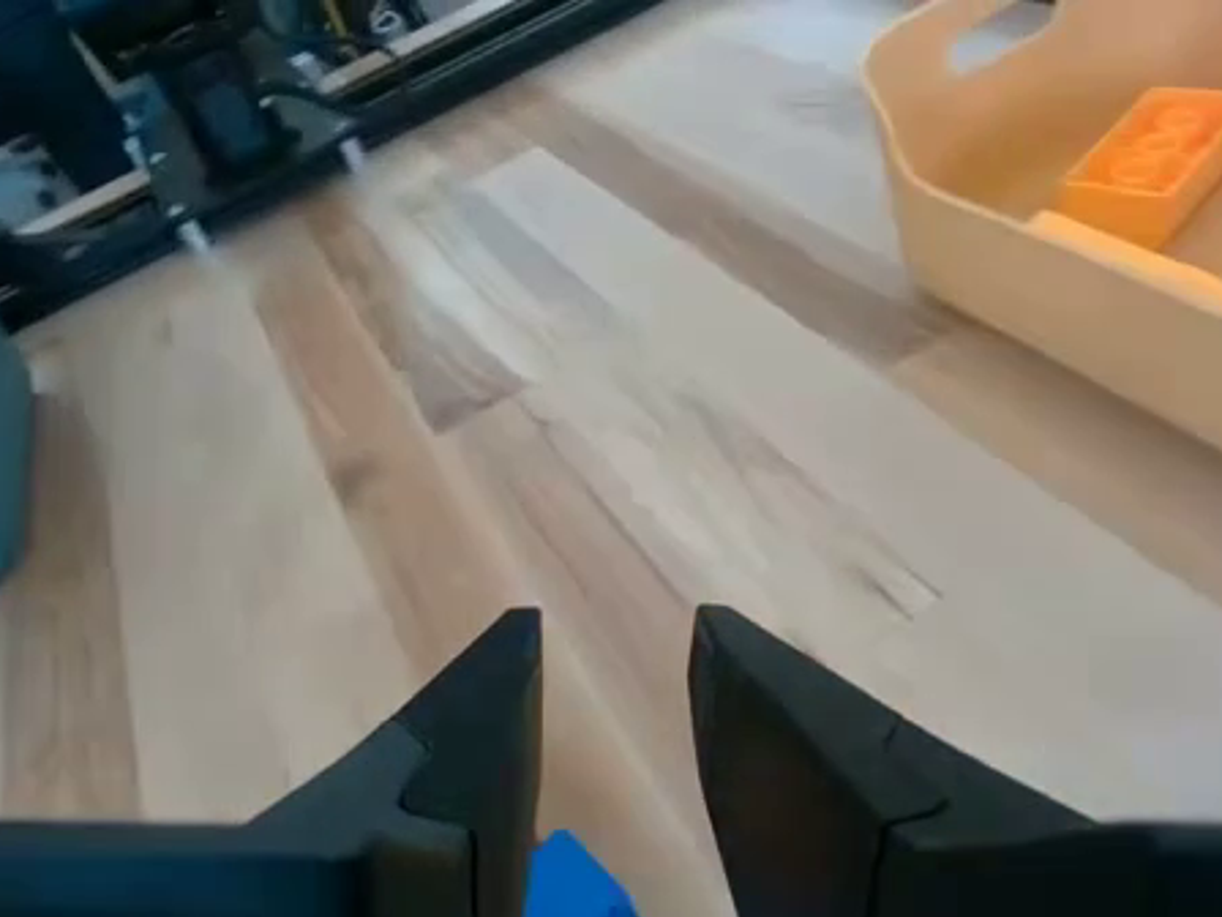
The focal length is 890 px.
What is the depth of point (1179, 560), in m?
0.212
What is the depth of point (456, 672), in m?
0.085
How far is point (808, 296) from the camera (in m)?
0.322
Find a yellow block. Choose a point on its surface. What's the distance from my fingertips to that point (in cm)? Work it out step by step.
Where the fingertips would meet: at (617, 646), depth ≈ 10.9 cm
Yellow block: at (1155, 165), depth ≈ 27.6 cm
Ahead = object depth − fingertip depth = 27.6 − 10.9 = 16.7 cm
Right of the fingertips ≈ 18.6 cm
Down from the fingertips ≈ -12.3 cm
Straight-line distance = √(ahead² + right² + down²) = √(16.7² + 18.6² + (-12.3)²) = 27.9 cm
